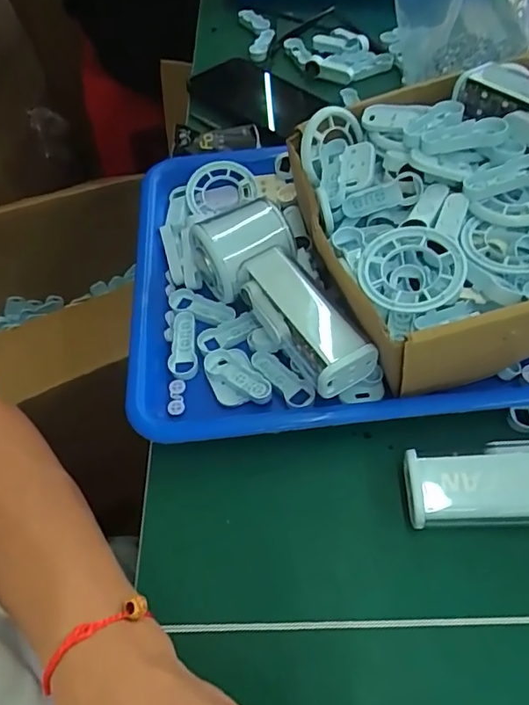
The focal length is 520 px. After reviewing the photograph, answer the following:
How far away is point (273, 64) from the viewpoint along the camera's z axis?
541 millimetres

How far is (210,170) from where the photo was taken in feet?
1.364

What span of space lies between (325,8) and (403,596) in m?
0.583

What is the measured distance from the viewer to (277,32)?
1.816 feet

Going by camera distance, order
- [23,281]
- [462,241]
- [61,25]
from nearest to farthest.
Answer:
[462,241]
[23,281]
[61,25]

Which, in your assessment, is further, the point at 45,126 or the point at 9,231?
the point at 45,126

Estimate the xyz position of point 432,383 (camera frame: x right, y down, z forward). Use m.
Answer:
(0.098, 0.018, 0.304)

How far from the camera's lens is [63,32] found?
0.958 meters

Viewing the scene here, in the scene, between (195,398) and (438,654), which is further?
(195,398)

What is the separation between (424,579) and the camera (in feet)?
0.902

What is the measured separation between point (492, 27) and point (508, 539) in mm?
438

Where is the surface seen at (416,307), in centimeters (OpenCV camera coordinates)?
(8.1, -2.4, 27.7)

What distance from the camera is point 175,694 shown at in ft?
0.686

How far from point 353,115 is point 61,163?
96.6 cm

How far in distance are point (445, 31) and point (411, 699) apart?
521 millimetres

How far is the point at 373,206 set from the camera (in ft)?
1.079

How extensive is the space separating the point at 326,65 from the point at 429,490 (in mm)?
422

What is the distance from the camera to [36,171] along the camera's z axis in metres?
1.009

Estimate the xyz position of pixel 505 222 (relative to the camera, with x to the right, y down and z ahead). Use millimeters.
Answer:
(140, -76, 303)

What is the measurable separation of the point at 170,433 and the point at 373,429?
0.122m

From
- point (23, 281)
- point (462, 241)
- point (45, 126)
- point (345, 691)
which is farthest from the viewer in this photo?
point (45, 126)

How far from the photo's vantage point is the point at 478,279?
0.287 metres

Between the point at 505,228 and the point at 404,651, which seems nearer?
the point at 404,651
